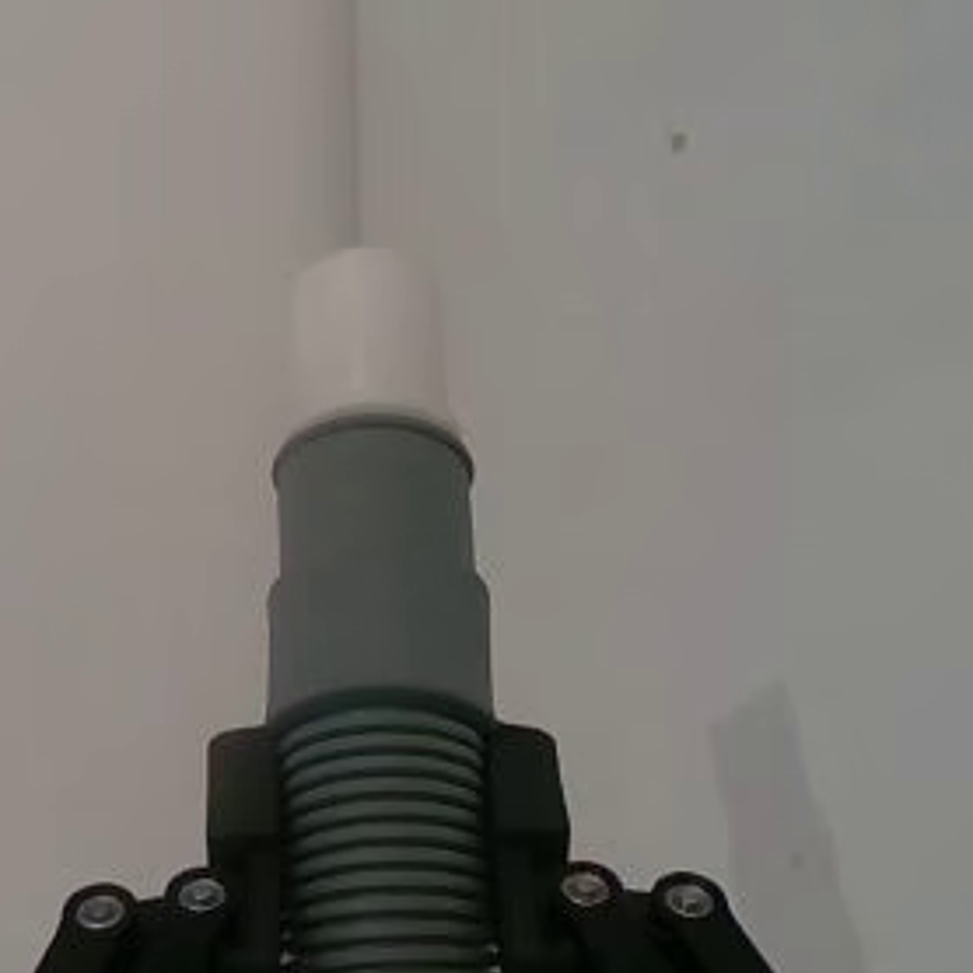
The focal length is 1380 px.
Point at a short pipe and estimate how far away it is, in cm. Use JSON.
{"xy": [372, 561], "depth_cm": 16.1}
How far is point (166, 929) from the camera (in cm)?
14.4
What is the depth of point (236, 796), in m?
0.15
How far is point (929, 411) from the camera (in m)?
0.23
